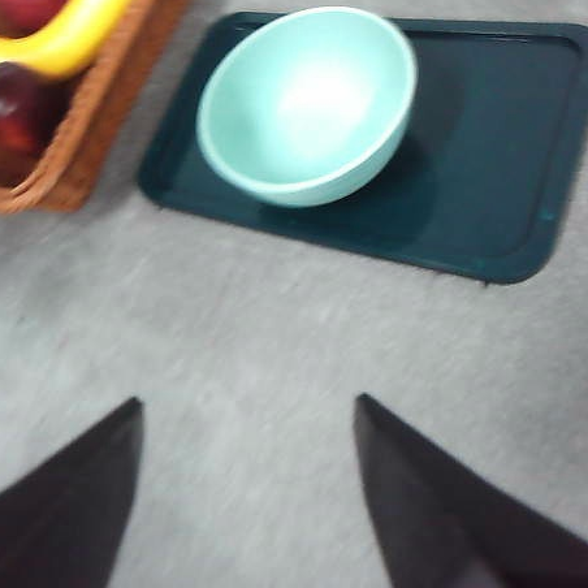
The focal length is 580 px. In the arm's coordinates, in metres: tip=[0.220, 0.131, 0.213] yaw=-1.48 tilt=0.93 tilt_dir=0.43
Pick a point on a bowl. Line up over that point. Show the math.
Bowl: at (308, 100)
Where the gripper would land: (410, 511)
Gap right in the picture ~ -0.028 m
Gap up in the picture ~ 0.242 m
Picture right, in the arm's axes = (cos(yaw), sin(yaw)) = (cos(-1.48), sin(-1.48)) = (0.091, -0.996)
Picture up, in the arm's axes = (-sin(yaw), cos(yaw)) = (0.996, 0.091)
Move = gap right * picture right + gap up * picture up = -0.028 * (0.091, -0.996) + 0.242 * (0.996, 0.091) = (0.238, 0.050) m
New position = tip + move = (0.220, 0.131) + (0.238, 0.050) = (0.458, 0.181) m
Distance to move = sqrt(0.238**2 + 0.050**2) = 0.243 m
Lined up already (within 0.02 m)? 0.243 >= 0.02, so no
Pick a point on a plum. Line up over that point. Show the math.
Plum: at (14, 106)
Where the gripper would land: (410, 511)
Gap right in the picture ~ -0.217 m
Gap up in the picture ~ 0.256 m
Picture right, in the arm's axes = (cos(yaw), sin(yaw)) = (cos(-1.48), sin(-1.48)) = (0.091, -0.996)
Picture up, in the arm's axes = (-sin(yaw), cos(yaw)) = (0.996, 0.091)
Move = gap right * picture right + gap up * picture up = -0.217 * (0.091, -0.996) + 0.256 * (0.996, 0.091) = (0.235, 0.239) m
New position = tip + move = (0.220, 0.131) + (0.235, 0.239) = (0.455, 0.370) m
Distance to move = sqrt(0.235**2 + 0.239**2) = 0.335 m
Lined up already (within 0.02 m)? 0.335 >= 0.02, so no
